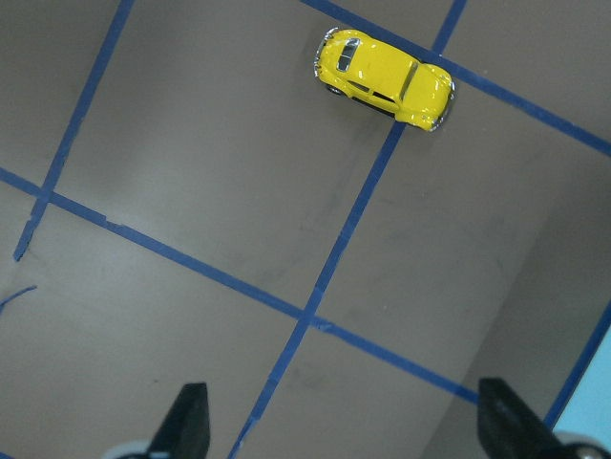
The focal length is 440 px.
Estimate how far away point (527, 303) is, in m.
0.39
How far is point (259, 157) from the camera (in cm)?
37.4
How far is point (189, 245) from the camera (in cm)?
38.2
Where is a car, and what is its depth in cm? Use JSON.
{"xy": [359, 67], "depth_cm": 33.2}
